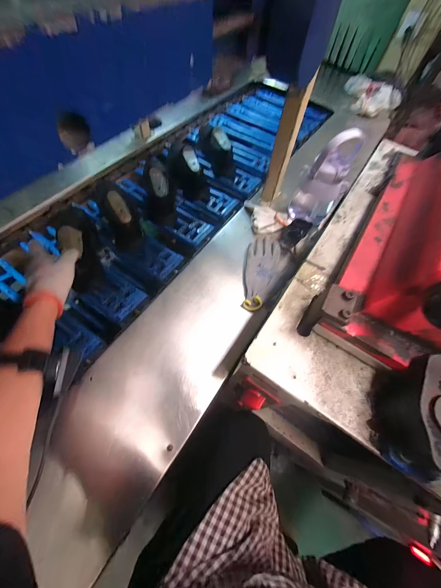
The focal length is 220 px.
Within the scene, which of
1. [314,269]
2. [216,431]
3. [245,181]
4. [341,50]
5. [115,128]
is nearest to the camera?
[115,128]

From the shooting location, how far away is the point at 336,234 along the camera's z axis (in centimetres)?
42.6

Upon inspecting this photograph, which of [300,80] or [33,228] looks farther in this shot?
[33,228]

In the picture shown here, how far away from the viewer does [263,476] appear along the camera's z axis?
478mm

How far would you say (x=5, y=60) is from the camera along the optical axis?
136 mm

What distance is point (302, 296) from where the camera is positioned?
1.167 feet

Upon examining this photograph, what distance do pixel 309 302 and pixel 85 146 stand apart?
1.091 ft

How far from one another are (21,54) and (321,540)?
4.818 ft

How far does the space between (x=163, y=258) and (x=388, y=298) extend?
1.600 feet

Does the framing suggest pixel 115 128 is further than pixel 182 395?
No

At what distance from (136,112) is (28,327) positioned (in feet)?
1.060

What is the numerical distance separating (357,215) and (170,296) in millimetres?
429

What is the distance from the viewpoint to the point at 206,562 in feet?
1.214

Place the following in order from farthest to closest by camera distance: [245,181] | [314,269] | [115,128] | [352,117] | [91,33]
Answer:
[352,117] > [245,181] > [314,269] > [115,128] > [91,33]

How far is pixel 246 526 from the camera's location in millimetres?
420

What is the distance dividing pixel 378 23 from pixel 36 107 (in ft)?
6.037

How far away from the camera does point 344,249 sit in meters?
0.407

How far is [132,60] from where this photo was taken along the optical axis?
0.635 ft

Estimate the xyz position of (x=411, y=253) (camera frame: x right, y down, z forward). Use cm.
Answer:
(25.5, -5.5, 30.0)

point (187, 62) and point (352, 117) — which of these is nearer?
point (187, 62)

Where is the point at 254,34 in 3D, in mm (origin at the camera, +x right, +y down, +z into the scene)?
(148, -1123, 969)

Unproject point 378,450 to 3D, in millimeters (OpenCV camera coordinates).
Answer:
(185, 182, 260)

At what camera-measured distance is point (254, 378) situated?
1.106 ft
